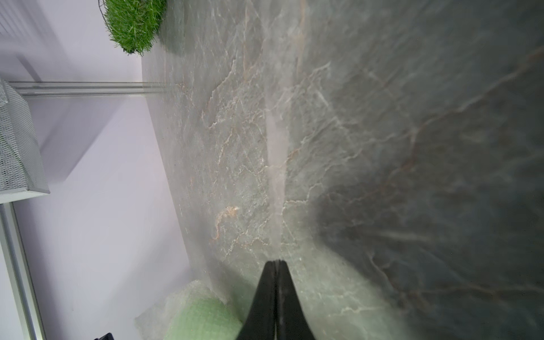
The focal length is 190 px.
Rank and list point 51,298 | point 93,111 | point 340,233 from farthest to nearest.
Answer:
1. point 93,111
2. point 51,298
3. point 340,233

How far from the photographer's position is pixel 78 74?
1.838ft

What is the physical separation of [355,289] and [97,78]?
2.727 feet

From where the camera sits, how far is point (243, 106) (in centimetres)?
13.6

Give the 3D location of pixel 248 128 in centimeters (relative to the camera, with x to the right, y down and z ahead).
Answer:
(-1.7, -2.5, 13.6)

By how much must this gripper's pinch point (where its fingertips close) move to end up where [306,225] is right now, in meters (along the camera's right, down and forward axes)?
(0.018, -0.019, 0.011)

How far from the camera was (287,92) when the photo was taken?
9.8 centimetres

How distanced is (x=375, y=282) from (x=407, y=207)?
0.036 metres

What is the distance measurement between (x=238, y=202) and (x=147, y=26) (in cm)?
25.1

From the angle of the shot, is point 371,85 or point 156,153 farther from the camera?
point 156,153

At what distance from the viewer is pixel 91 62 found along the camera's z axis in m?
0.528

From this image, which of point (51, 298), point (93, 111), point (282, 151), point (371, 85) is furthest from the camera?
point (93, 111)

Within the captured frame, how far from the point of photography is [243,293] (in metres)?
0.226

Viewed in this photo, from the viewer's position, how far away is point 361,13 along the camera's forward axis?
62mm

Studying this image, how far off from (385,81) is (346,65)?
0.016m

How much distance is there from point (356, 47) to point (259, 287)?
0.295 ft

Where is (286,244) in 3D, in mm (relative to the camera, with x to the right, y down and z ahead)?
(9, 49, 128)

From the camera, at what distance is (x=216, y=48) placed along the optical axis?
149 mm

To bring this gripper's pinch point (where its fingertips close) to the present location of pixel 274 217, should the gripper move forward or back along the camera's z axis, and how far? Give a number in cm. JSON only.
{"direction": "forward", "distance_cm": 3.8}

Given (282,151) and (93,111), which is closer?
(282,151)

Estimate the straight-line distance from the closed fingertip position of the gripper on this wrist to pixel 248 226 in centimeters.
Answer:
8.3

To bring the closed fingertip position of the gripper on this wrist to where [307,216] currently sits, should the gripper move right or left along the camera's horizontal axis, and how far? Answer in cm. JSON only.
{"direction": "right", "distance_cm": 1.8}

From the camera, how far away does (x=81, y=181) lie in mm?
590

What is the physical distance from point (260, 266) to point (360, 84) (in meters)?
0.156

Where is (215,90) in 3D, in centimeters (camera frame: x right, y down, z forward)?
(-5.1, -6.2, 16.9)

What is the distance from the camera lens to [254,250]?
17.3 centimetres

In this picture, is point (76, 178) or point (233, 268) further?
point (76, 178)
